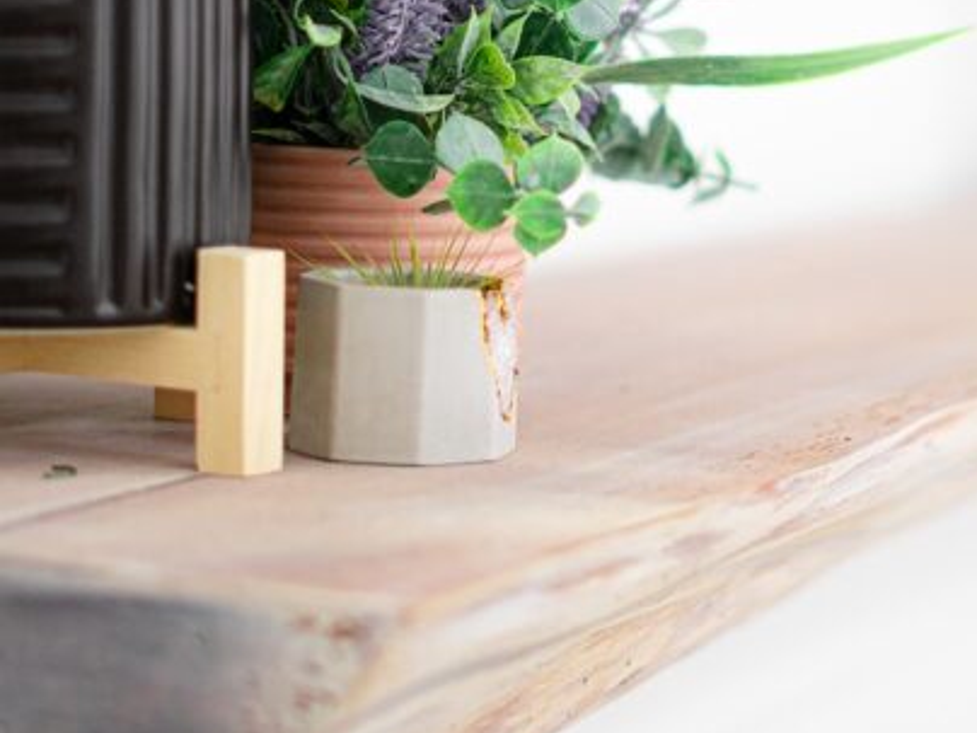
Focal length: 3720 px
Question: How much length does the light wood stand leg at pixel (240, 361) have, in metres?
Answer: Roughly 0.07m

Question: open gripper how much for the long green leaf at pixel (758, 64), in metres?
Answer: Roughly 0.01m

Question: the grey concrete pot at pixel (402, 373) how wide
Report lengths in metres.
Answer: Roughly 0.07m

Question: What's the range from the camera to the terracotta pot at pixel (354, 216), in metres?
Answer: Roughly 1.21m

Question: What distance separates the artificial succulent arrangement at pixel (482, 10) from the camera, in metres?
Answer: Roughly 1.20m

